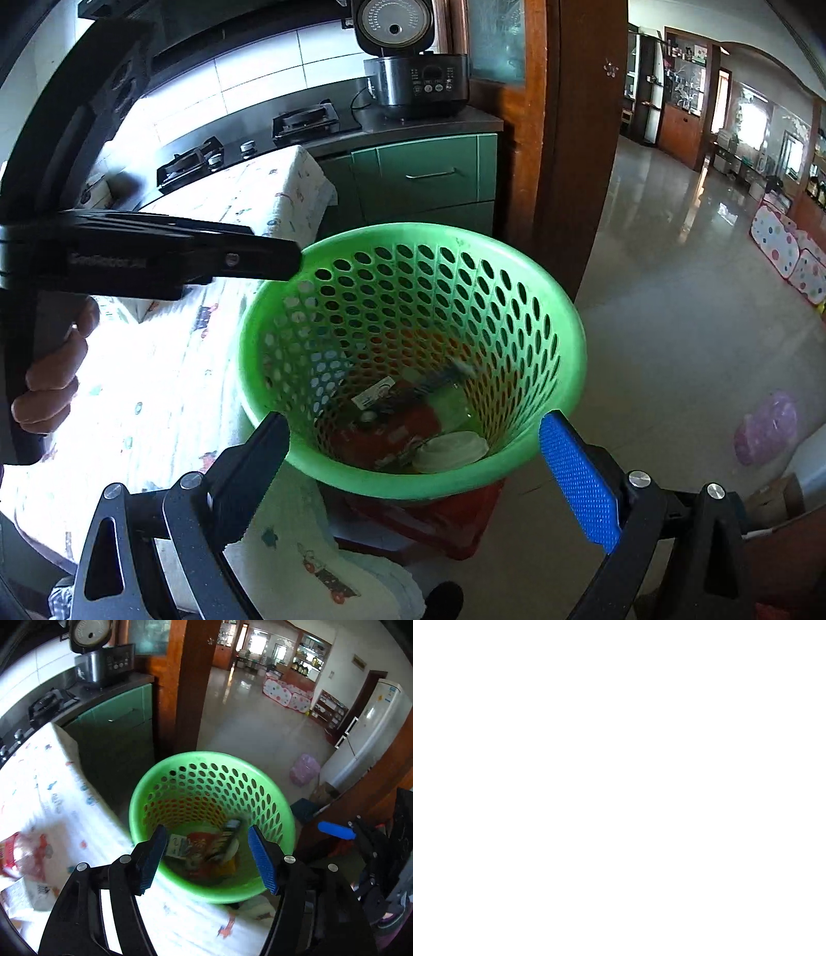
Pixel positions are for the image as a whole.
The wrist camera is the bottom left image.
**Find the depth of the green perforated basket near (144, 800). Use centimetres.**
About 23.3 centimetres

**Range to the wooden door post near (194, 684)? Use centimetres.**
About 72.0 centimetres

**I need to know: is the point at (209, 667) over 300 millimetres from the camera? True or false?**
True

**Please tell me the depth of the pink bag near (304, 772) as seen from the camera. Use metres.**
About 1.302 metres

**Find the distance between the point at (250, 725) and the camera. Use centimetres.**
About 193.1 centimetres

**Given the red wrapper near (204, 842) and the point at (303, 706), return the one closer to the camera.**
The red wrapper near (204, 842)

